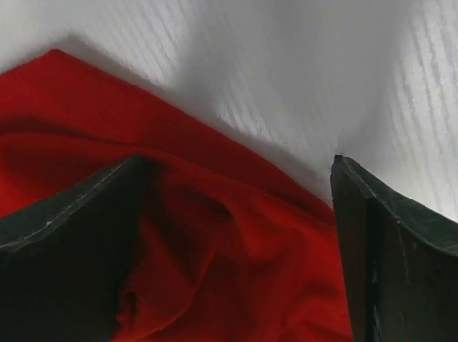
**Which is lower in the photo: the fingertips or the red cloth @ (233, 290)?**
the red cloth @ (233, 290)

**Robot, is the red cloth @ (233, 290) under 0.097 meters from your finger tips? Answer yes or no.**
yes

